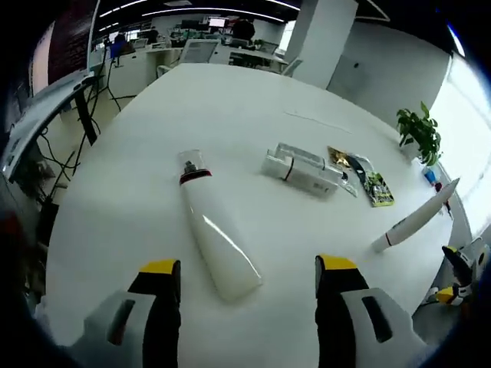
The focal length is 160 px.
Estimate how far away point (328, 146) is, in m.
0.347
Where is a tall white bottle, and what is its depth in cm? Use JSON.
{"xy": [234, 274], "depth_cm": 11.7}
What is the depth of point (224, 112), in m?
0.346
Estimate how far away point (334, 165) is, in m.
0.302
